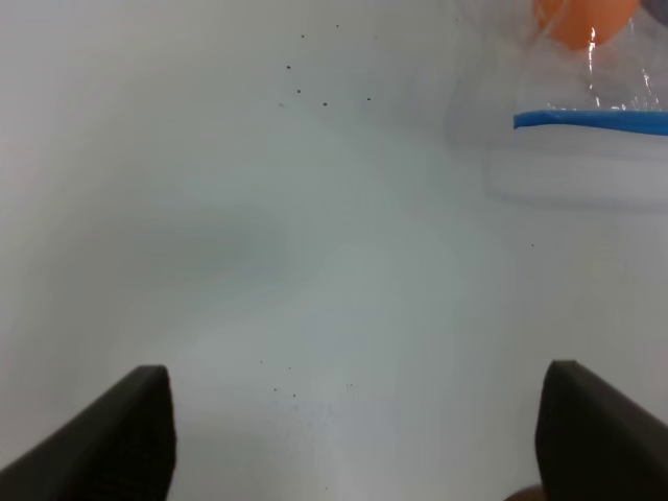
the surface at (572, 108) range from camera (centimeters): 44.6
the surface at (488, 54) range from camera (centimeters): 45.9
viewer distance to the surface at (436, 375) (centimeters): 35.0
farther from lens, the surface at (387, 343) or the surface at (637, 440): surface at (387, 343)
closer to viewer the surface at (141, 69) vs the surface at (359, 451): surface at (359, 451)
